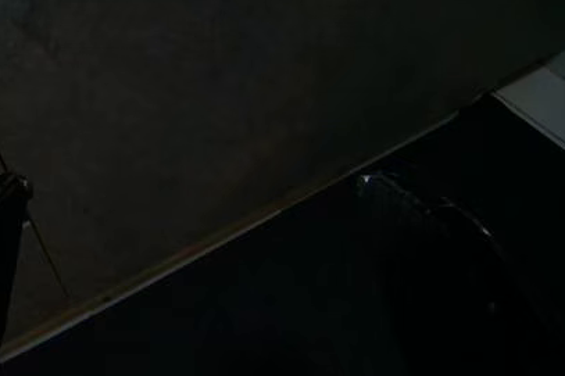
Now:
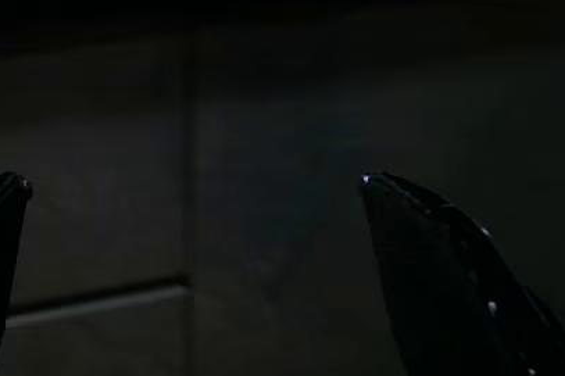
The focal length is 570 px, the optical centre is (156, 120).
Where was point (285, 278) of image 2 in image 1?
[38, 12]
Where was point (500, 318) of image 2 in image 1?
on the gripper
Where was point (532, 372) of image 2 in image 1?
on the gripper
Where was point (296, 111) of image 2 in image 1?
out of view
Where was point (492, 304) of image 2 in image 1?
on the gripper
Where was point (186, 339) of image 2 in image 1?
out of view
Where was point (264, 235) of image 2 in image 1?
out of view
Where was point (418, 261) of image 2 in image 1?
on the gripper
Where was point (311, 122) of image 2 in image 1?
out of view
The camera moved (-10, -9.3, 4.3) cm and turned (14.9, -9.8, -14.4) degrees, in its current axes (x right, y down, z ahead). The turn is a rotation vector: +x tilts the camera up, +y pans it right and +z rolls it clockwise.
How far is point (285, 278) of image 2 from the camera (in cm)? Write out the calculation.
In image 1: (38, 12)
Lens distortion: small
Without the rotation = (38, 12) rotated by (-14.9, 9.8, 14.4) degrees = (149, 148)
Parallax in x = 149 - 285 = -136 px
Pixels from centre = 149 - 156 = -7 px
Depth = (focal length * move right - pixels from centre * move ahead) / parallax = (570 * (-10) - (-7) * 4.3) / (-136) = (-5700 - (-30.1)) / (-136) = -5669.9 / (-136) = 41.7 cm
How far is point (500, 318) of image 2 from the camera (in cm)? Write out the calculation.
In image 1: it moves with the camera, so can't triangulate
Depth: about 7.0 cm
